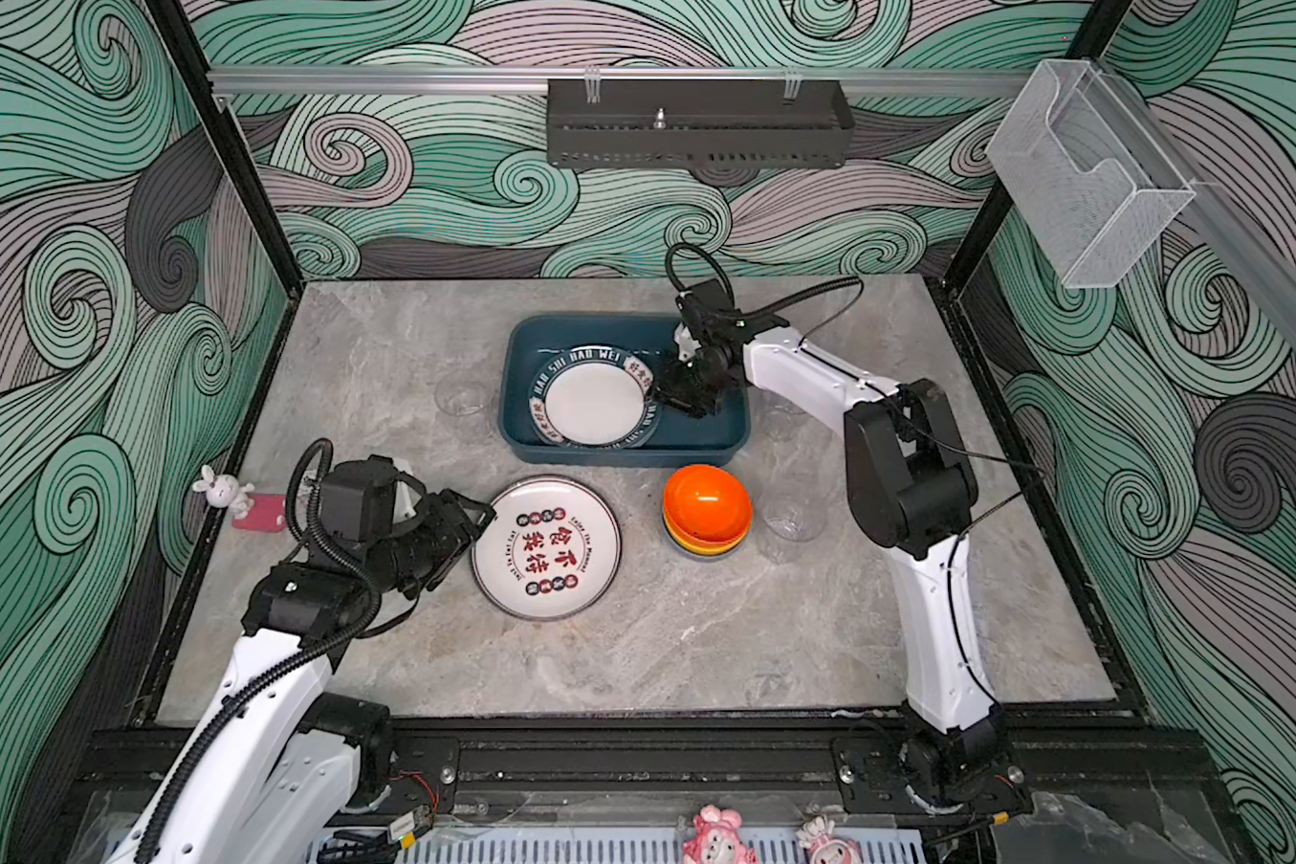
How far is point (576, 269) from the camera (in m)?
1.273
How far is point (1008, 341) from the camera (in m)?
1.149
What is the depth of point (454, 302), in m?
1.225
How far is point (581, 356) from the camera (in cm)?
110.0
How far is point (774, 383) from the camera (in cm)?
73.5
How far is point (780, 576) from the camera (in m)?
0.903
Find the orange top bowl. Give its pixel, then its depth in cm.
(705, 504), 91.7 cm
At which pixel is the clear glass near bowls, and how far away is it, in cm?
(792, 520), 93.9 cm
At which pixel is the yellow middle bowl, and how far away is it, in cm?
(687, 544), 86.7 cm
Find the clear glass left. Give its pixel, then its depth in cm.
(458, 392), 104.8 cm
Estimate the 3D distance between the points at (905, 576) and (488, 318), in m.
0.781
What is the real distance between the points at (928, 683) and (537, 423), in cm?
57.1
